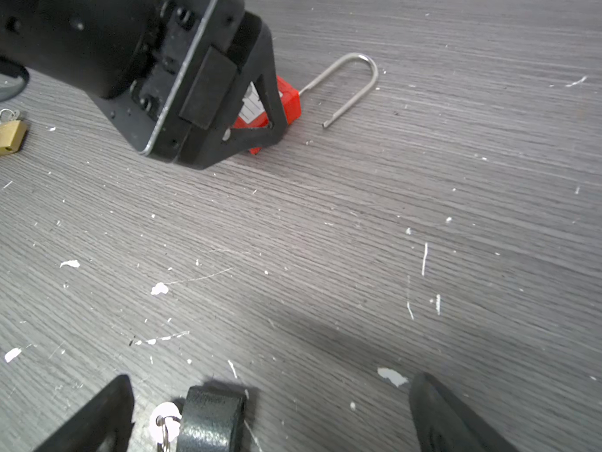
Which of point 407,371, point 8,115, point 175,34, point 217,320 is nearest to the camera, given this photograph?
point 175,34

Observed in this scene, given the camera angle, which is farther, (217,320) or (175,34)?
(217,320)

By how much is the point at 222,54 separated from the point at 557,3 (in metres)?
0.235

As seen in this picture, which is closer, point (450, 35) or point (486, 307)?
point (486, 307)

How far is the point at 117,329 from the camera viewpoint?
0.171 meters

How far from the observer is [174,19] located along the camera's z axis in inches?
4.10

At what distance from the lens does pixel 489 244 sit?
0.160 m

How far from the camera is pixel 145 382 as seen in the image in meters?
0.158

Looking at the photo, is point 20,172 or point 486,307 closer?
point 486,307

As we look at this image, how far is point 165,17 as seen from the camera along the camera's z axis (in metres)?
0.107

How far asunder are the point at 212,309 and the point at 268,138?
0.336ft

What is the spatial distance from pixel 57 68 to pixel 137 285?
0.123 meters

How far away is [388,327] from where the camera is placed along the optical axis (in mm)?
152

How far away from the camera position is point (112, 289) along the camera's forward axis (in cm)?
18.1

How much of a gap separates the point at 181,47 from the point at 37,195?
0.210 m

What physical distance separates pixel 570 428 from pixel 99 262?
257 millimetres

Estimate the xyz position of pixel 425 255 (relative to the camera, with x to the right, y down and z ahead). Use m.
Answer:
(0.065, 0.015, 0.162)

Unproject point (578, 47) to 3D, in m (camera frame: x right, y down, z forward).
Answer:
(0.167, -0.102, 0.194)

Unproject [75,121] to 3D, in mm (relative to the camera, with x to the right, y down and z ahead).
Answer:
(-202, -88, 245)

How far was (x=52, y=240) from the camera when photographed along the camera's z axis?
0.202 metres

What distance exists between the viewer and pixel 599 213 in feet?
0.520

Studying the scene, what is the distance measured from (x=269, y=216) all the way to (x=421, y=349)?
0.104 m

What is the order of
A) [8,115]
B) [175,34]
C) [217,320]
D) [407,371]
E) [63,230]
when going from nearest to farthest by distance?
[175,34] → [407,371] → [217,320] → [63,230] → [8,115]
